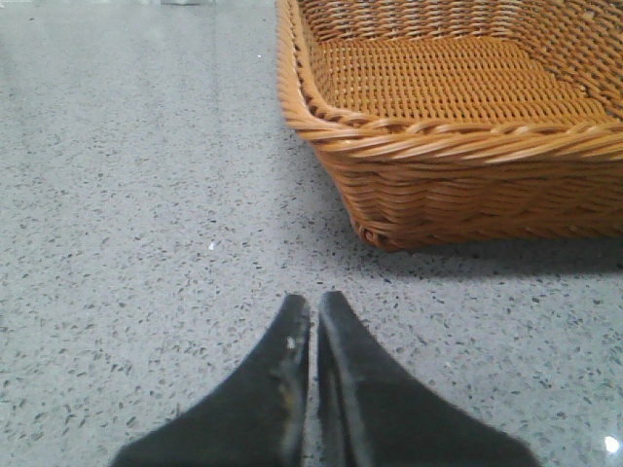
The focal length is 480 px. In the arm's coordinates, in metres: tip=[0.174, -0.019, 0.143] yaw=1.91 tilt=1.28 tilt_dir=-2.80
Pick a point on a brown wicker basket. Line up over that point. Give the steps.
Brown wicker basket: pixel (458, 145)
Going straight down, the gripper lands at: (303, 436)
Offset right in the image ≈ 0.043 m
Offset up in the image ≈ 0.057 m
Image right, in the arm's axes = (cos(yaw), sin(yaw)) = (cos(1.91), sin(1.91)) = (-0.333, 0.943)
Image up, in the arm's axes = (-sin(yaw), cos(yaw)) = (-0.943, -0.333)
Move = offset right · image right + offset up · image up = 0.043 · (-0.333, 0.943) + 0.057 · (-0.943, -0.333) = (-0.068, 0.022) m
New position = tip + move = (0.174, -0.019) + (-0.068, 0.022) = (0.106, 0.003) m
Distance to move = √((-0.068)² + 0.022²) = 0.071 m
Already lined up (within 0.02 m)? 0.071 ≥ 0.02, so no
